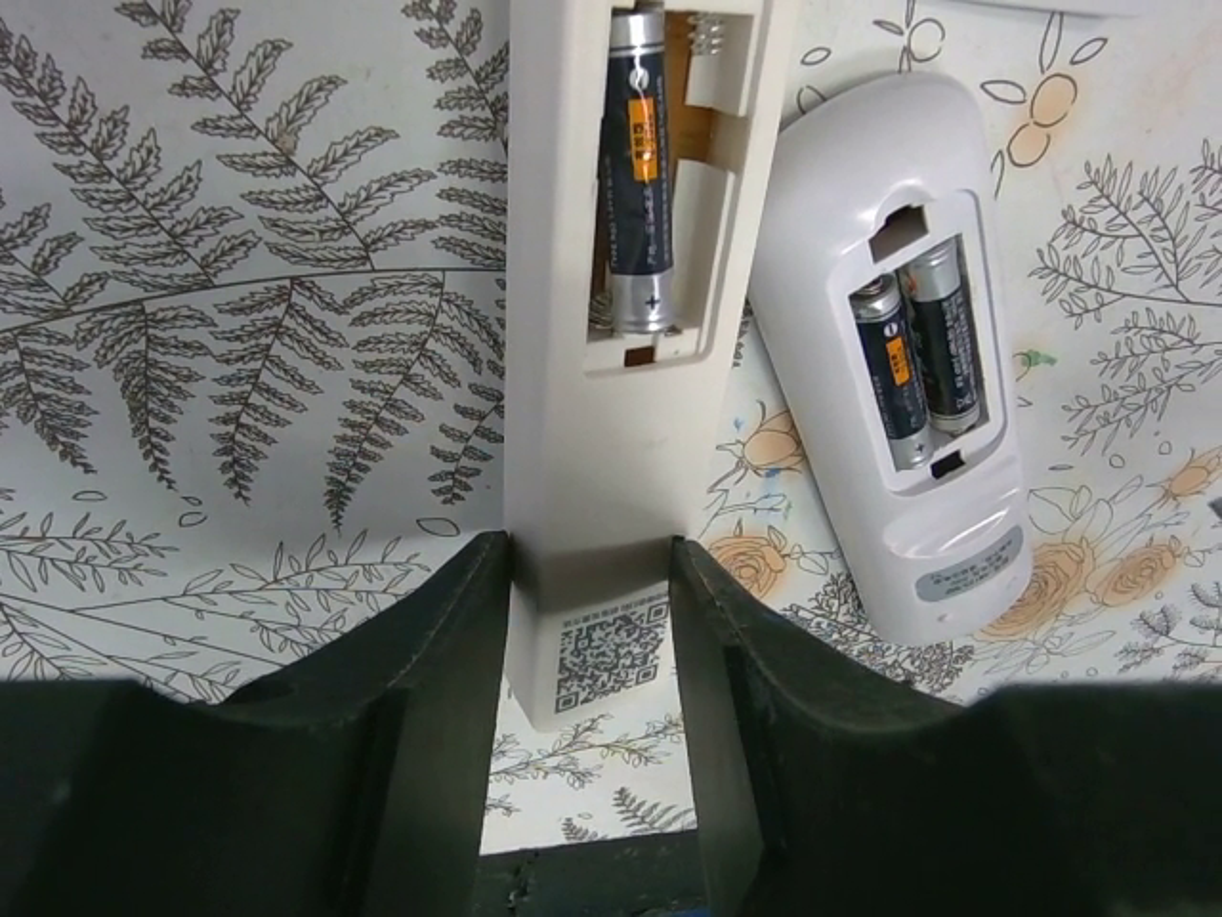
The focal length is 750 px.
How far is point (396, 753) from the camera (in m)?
0.066
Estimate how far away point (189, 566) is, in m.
0.146
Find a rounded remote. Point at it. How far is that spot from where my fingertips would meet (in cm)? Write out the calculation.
Where the fingertips would meet: at (589, 556), depth ≈ 14.9 cm
Rounded remote: at (965, 535), depth ≈ 16.6 cm
Ahead = object depth − fingertip depth = 16.6 − 14.9 = 1.7 cm
Right of the fingertips ≈ 8.4 cm
Down from the fingertips ≈ -0.2 cm
Distance = √(ahead² + right² + down²) = √(1.7² + 8.4² + (-0.2)²) = 8.6 cm
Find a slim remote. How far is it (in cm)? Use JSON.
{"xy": [573, 449], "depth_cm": 12.5}
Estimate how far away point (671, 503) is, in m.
0.141
